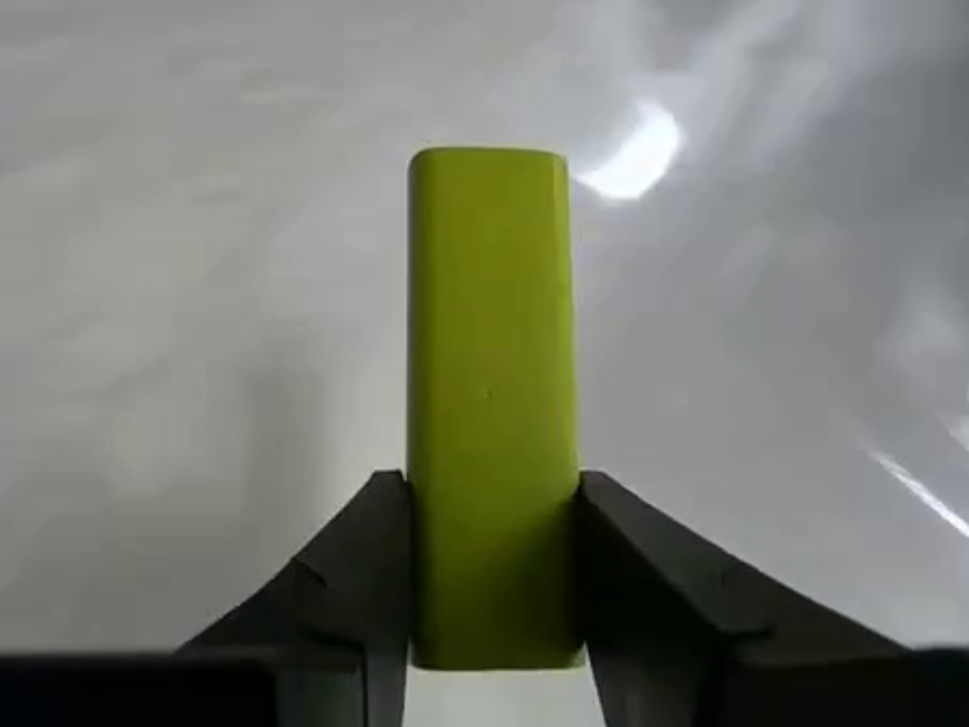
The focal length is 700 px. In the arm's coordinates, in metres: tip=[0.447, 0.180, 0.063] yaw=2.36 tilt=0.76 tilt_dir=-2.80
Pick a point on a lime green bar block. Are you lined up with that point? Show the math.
Lime green bar block: pixel (492, 371)
Where the gripper would land if it went straight down: (482, 511)
Error right in the image ≈ -0.006 m
Error up in the image ≈ 0.017 m
Image right, in the arm's axes = (cos(yaw), sin(yaw)) = (cos(2.36), sin(2.36)) = (-0.710, 0.704)
Image up, in the arm's axes = (-sin(yaw), cos(yaw)) = (-0.704, -0.710)
Move = error right × image right + error up × image up = -0.006 × (-0.710, 0.704) + 0.017 × (-0.704, -0.710) = (-0.008, -0.016) m
Goal = tip + move = (0.447, 0.180) + (-0.008, -0.016) = (0.439, 0.164) m
Distance to move = √((-0.008)² + (-0.016)²) = 0.018 m
Lined up (within 0.02 m)? 0.018 < 0.02, so yes
